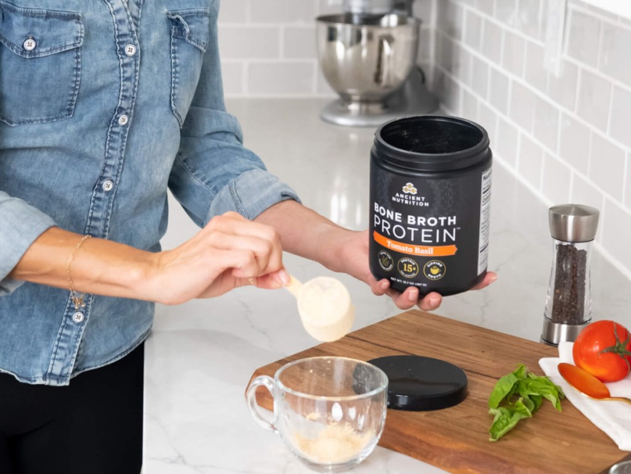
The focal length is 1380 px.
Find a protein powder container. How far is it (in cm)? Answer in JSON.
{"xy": [429, 203], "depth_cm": 126.6}
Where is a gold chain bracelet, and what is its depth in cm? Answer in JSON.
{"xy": [73, 292], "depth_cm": 142.5}
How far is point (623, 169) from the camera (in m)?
1.750
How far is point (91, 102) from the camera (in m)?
1.412
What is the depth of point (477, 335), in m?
1.491
